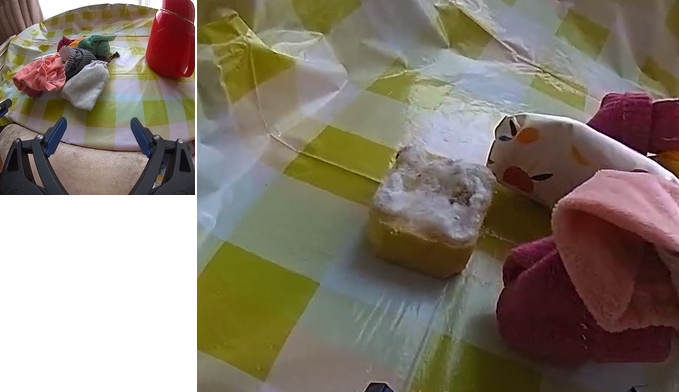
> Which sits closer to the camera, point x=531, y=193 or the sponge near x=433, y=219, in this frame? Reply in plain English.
The nearer one is the sponge near x=433, y=219.
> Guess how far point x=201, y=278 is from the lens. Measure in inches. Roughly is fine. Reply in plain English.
Roughly 7 inches.
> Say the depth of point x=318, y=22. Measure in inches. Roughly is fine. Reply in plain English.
It's roughly 12 inches from the lens.
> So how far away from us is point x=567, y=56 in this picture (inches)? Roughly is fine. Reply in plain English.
It's about 18 inches away.
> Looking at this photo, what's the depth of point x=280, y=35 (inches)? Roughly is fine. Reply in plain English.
The camera is 11 inches from point x=280, y=35.
